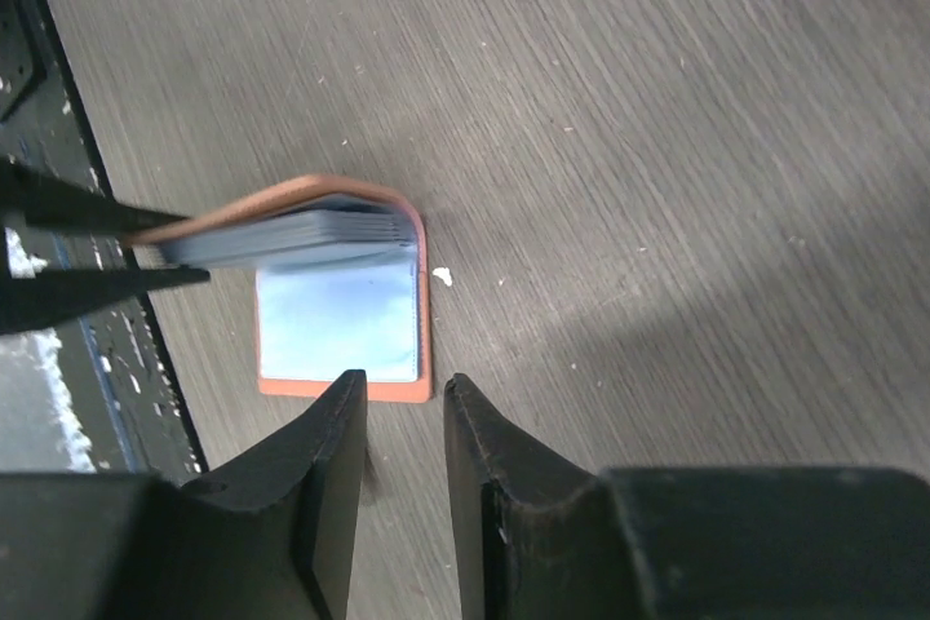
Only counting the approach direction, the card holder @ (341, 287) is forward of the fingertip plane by 102 millimetres.
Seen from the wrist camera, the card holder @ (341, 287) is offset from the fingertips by 31 millimetres to the left.
